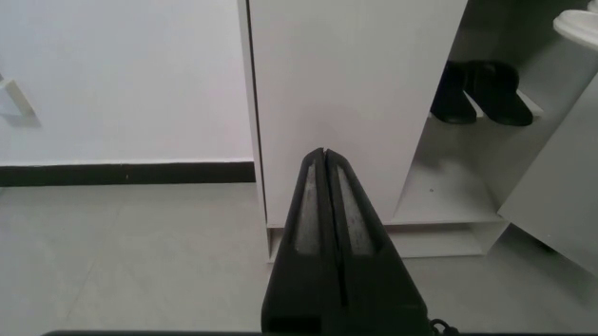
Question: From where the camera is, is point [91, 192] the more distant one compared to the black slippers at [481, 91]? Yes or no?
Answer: yes

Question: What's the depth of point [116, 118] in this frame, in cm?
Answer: 81.3 centimeters

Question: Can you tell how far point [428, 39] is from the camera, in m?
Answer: 0.417 meters

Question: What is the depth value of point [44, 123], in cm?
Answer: 81.4 centimeters

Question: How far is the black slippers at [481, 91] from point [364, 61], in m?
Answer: 0.342 meters

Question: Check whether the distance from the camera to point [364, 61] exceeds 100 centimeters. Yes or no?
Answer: no

